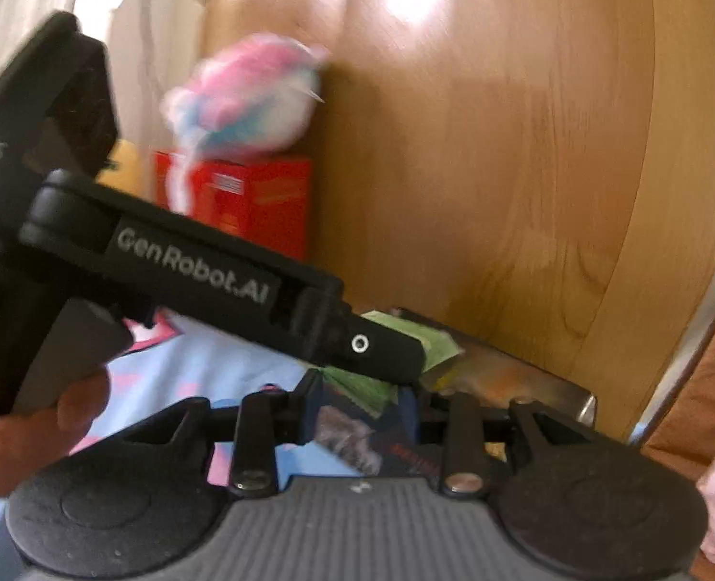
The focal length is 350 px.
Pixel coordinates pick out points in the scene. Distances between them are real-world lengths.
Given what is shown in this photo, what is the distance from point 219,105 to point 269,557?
1.059 feet

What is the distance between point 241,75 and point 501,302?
0.314m

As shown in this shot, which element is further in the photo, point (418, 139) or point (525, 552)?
point (418, 139)

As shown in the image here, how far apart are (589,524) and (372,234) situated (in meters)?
0.347

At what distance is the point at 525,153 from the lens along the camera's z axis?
247mm

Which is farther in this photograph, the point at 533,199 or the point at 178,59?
the point at 178,59

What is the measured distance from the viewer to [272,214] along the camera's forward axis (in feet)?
1.160

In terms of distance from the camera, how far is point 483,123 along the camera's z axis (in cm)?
26.2

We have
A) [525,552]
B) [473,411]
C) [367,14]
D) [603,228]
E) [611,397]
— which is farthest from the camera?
[367,14]

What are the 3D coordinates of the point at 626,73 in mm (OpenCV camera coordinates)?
(198, -159, 169)

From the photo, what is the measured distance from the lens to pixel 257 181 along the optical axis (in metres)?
0.319

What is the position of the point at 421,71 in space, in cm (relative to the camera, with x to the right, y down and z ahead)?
(5.9, -20.1, 28.1)

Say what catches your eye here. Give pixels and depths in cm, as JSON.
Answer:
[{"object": "red gift bag", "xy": [252, 209], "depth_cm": 32.8}]

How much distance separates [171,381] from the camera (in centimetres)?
28.0

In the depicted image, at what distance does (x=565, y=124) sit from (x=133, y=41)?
0.737m

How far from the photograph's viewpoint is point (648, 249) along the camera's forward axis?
202 mm

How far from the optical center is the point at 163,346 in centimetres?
32.1

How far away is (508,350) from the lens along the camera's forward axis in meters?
0.315
